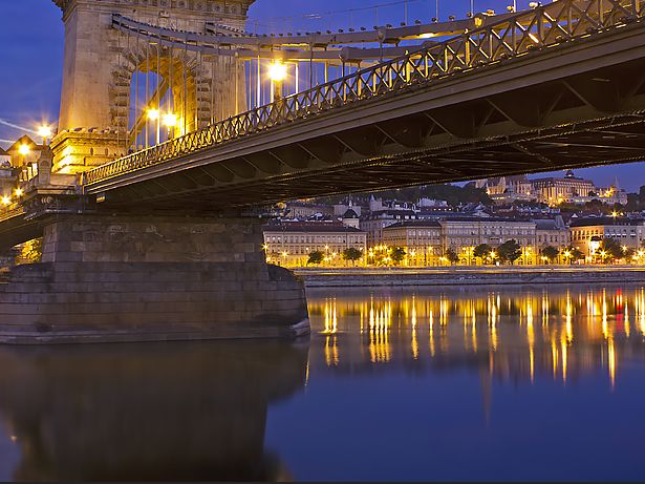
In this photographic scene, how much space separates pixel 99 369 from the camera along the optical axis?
26973 millimetres

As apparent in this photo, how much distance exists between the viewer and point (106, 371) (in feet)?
87.1

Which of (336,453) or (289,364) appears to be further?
(289,364)

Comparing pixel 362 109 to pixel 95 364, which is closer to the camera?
pixel 362 109

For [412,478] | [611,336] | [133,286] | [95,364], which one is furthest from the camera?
[611,336]

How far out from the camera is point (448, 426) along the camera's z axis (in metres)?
19.8

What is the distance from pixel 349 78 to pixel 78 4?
23.9m

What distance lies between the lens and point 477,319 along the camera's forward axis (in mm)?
51628

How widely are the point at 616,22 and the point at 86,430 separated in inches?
521

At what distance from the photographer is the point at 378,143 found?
21.2 meters

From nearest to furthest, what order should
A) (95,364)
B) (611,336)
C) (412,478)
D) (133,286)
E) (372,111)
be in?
(412,478) → (372,111) → (95,364) → (133,286) → (611,336)

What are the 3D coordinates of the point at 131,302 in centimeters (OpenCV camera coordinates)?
(-717, 228, 3338)

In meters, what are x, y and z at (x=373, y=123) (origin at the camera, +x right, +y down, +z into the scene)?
(1.10, -2.54, 19.05)

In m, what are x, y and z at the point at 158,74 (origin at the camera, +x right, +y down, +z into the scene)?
(-7.67, -7.87, 41.36)

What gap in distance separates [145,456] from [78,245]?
19.0 meters

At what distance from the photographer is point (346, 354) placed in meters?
32.8

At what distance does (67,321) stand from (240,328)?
6.46m

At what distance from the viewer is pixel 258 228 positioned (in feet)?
120

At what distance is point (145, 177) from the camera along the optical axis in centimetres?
2911

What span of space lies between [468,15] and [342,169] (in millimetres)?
5089

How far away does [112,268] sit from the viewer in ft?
111

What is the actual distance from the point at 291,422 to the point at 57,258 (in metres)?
16.8

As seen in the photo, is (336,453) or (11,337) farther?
(11,337)
